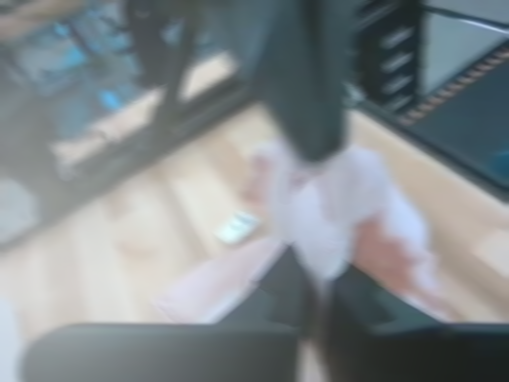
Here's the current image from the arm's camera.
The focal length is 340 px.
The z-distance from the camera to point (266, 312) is sixty millimetres.
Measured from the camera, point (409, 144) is three hundred forty-nine millimetres away.
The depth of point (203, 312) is three hundred one millimetres.
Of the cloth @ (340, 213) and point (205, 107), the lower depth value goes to the cloth @ (340, 213).
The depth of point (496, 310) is two hundred twenty-nine millimetres.
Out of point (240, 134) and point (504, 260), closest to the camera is point (504, 260).
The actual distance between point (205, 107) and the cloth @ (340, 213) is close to four hundred twenty-three millimetres.
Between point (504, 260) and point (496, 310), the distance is forty-one millimetres.
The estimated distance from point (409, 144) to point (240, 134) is two hundred six millimetres.
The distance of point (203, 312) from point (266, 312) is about two hundred fifty-nine millimetres.
